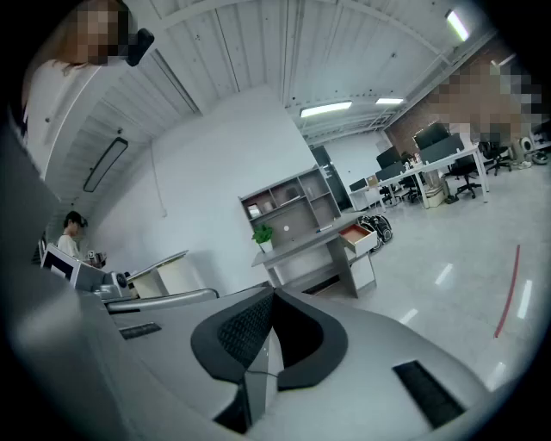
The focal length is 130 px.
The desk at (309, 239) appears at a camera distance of 94 cm.
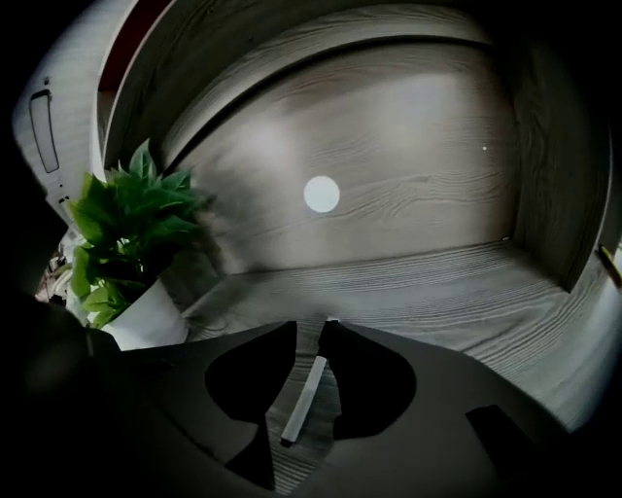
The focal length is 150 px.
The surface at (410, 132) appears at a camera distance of 12 cm.
